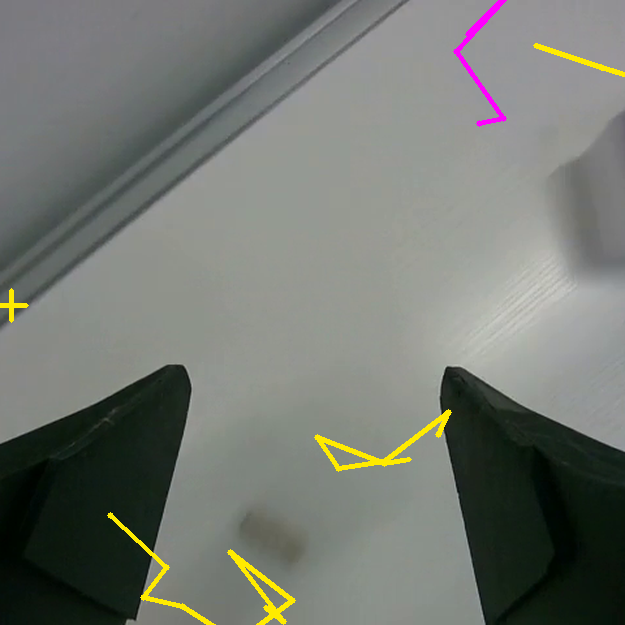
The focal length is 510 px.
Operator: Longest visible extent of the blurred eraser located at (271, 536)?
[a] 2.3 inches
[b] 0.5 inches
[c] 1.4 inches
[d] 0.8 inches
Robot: [a] 2.3 inches
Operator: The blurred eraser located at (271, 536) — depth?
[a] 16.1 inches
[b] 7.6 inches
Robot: [a] 16.1 inches
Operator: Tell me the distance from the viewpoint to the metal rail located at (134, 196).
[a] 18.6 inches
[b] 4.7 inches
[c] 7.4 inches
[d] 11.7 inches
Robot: [a] 18.6 inches
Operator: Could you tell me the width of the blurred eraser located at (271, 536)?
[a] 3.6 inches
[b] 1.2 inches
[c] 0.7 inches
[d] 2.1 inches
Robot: [b] 1.2 inches
